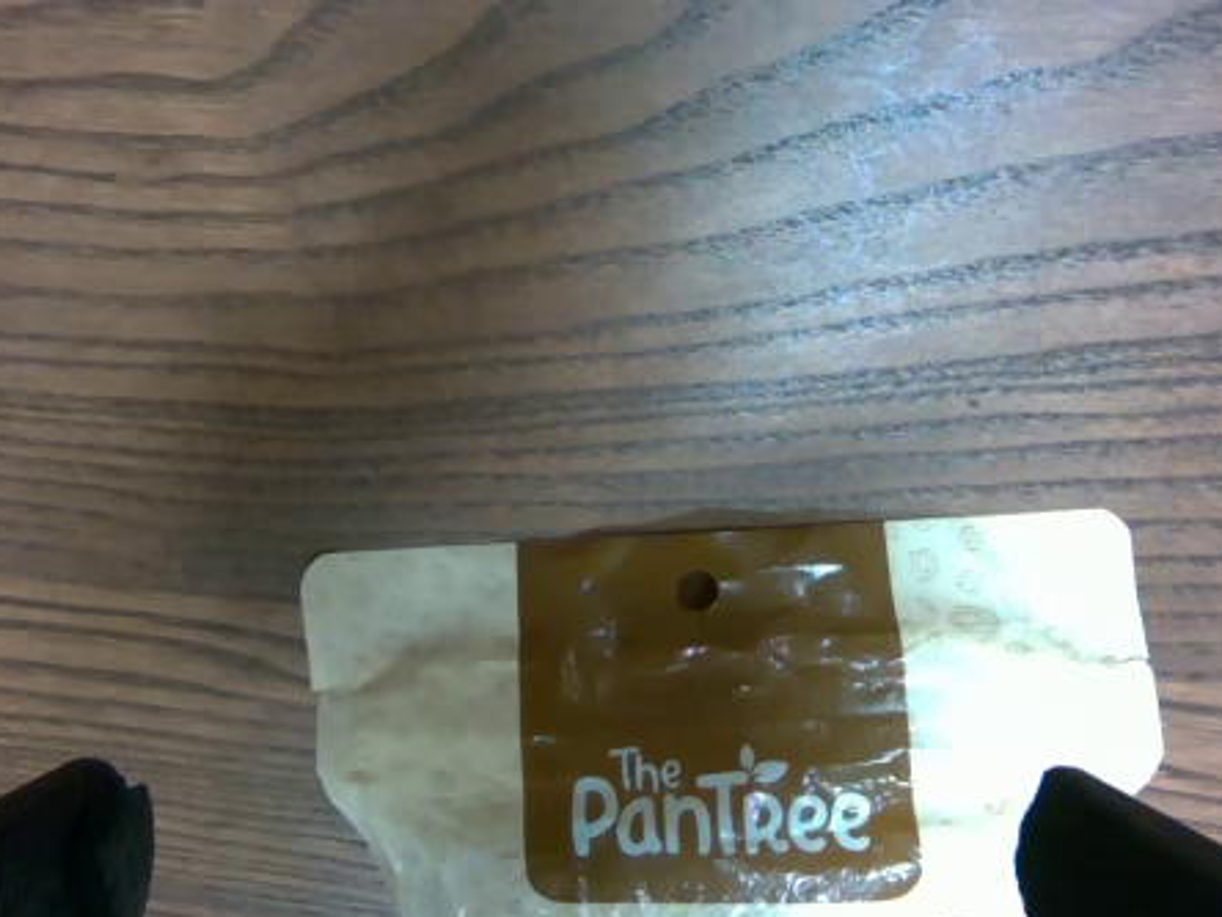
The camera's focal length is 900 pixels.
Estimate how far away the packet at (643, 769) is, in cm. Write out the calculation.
Physical size ≈ 15.8 cm
Edge pixels: (327, 786), (1160, 743)
Size in pixels = sqrt((1160 - 327)^2 + (786 - 743)^2) = 834 px
Depth = focal length * physical size / size in pixels = 900 * 15.8 / 834 = 17.1 cm
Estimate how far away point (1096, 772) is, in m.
0.157
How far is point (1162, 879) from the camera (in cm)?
7.3
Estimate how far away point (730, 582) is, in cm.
16.6
